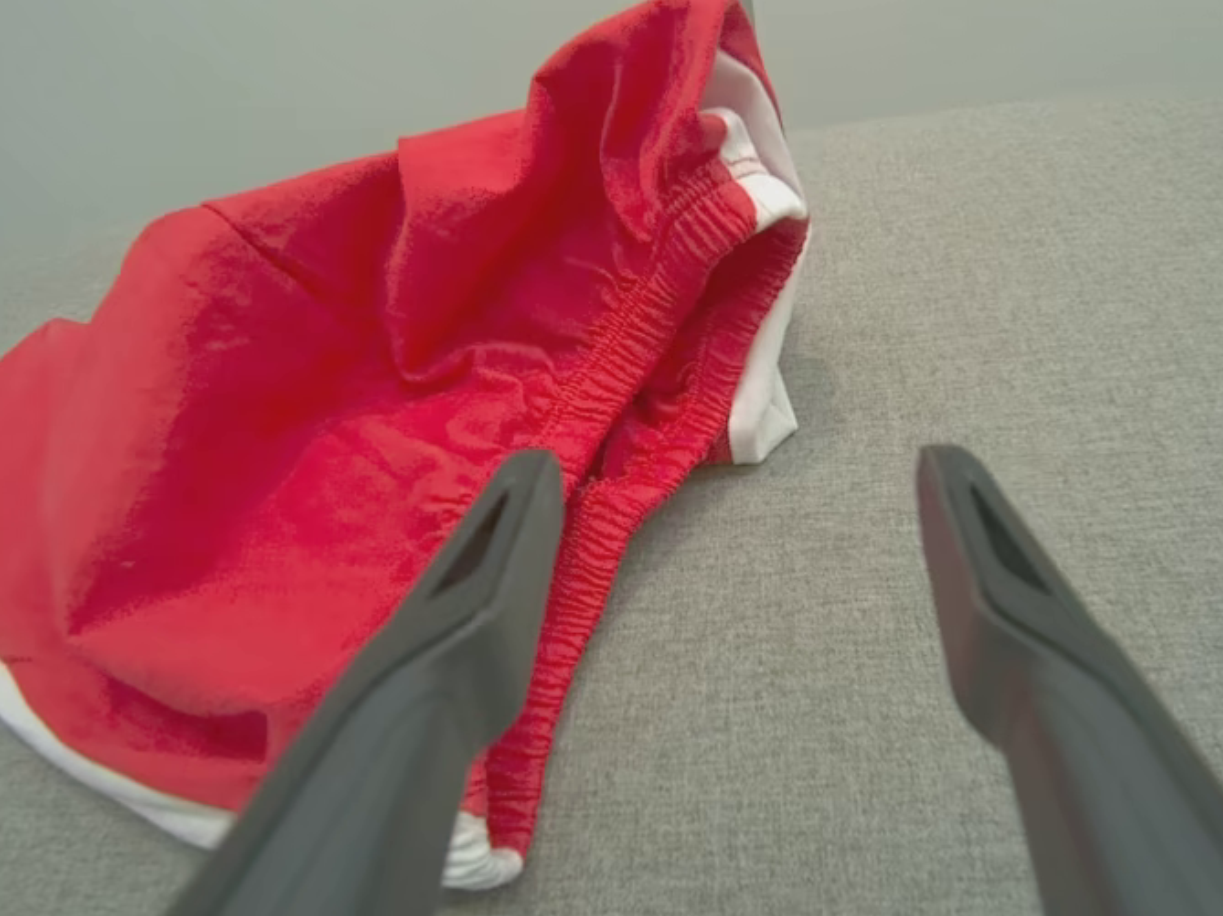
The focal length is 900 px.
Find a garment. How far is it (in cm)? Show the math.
Pixel: (165, 509)
Edges: (58, 764), (795, 187)
Size in pixels = sqrt((795 - 58)**2 + (764 - 187)**2) = 936 px
Actual size ~ 21.8 cm
Depth = focal length * actual size / size in pixels = 900 * 21.8 / 936 = 21.0 cm
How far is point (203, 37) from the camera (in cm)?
80.9
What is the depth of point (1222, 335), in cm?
27.2
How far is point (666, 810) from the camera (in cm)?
18.9
